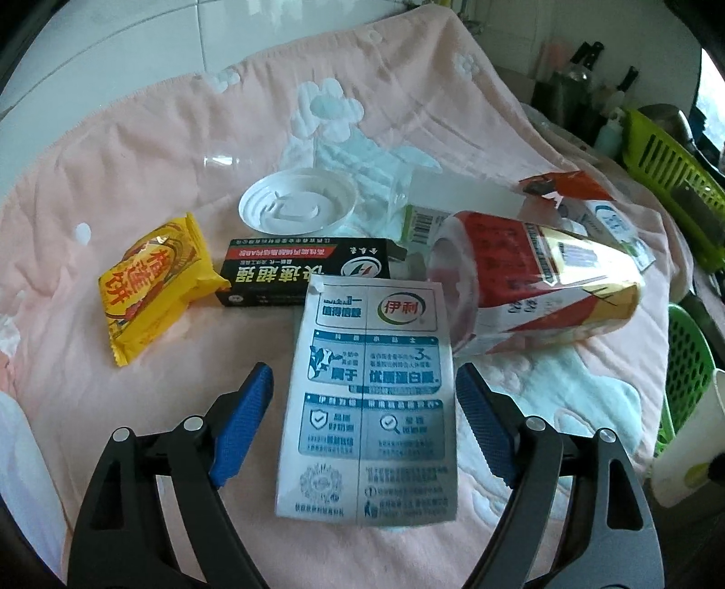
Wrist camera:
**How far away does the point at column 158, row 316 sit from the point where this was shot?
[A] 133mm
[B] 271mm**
[A] 133mm

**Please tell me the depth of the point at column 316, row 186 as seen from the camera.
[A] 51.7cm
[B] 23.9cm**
[B] 23.9cm

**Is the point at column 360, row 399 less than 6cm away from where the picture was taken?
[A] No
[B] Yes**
[A] No

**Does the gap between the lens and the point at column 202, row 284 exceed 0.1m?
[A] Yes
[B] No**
[A] Yes

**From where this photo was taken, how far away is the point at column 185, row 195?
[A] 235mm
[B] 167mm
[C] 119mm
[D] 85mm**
[A] 235mm

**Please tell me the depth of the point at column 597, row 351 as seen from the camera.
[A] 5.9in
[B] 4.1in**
[A] 5.9in

